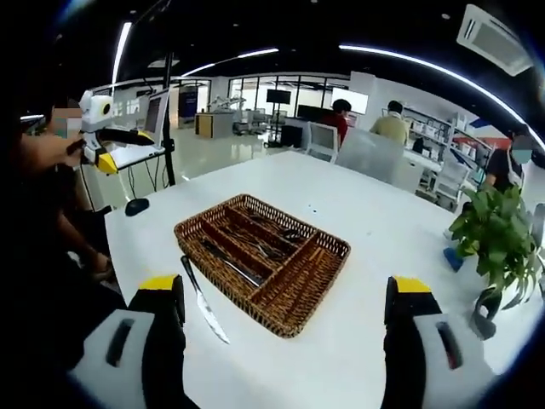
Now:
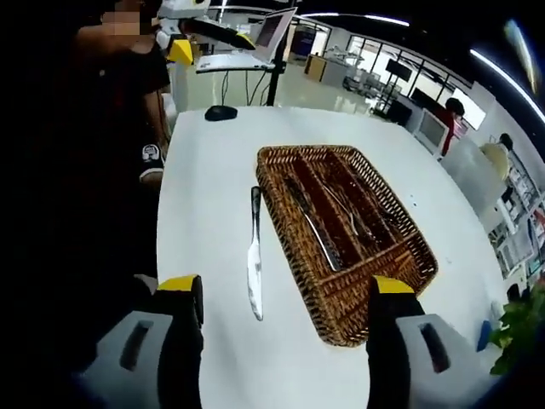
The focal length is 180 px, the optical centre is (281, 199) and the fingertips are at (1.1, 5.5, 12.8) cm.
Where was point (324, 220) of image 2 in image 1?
[239, 259]
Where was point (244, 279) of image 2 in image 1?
[204, 321]
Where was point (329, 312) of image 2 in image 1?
[274, 316]
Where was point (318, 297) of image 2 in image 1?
[257, 310]
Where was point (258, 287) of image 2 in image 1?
[215, 322]
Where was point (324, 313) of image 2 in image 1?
[268, 320]
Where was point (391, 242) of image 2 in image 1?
[295, 249]
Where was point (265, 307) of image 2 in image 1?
[227, 333]
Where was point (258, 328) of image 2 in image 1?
[230, 349]
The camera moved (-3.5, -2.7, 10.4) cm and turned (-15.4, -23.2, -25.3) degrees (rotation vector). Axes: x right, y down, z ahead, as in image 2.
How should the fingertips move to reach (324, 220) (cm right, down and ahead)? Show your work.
Match in image 1: (239, 259)
Lens distortion: too large to triangulate
Estimated depth ≈ 30.0 cm
Right of the camera = (x − centre x) × depth / focal length = (324 − 281) × 30.0 / 180 = 7.2 cm
Down from the camera = (y − centre y) × depth / focal length = (220 − 199) × 30.0 / 180 = 3.5 cm
Offset = (right, down, depth) − fingertips = (7.2, 3.5, 30.0) − (1.1, 5.5, 12.8) = (6.1, -2.0, 17.2) cm
Is that point where the fingertips would close? no
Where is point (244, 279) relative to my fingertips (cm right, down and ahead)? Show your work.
Match in image 1: (204, 321)
Lens distortion: too large to triangulate
Estimated depth ≈ 22.7 cm
Right of the camera ≈ -5.1 cm
Down from the camera ≈ 11.0 cm
Offset = (right, down, depth) − fingertips = (-5.1, 11.0, 22.7) − (1.1, 5.5, 12.8) = (-6.2, 5.5, 9.9) cm
Is that point where the fingertips would close? no
